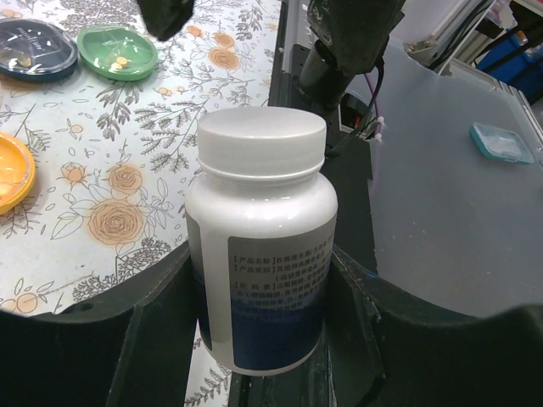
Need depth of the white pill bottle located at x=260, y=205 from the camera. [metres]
~0.092 m
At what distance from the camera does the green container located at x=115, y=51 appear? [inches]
~13.2 in
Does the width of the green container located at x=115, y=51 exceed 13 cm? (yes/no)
no
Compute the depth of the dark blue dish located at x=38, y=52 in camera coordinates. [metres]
~0.293 m
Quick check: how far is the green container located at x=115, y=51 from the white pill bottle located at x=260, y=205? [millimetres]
~326 mm
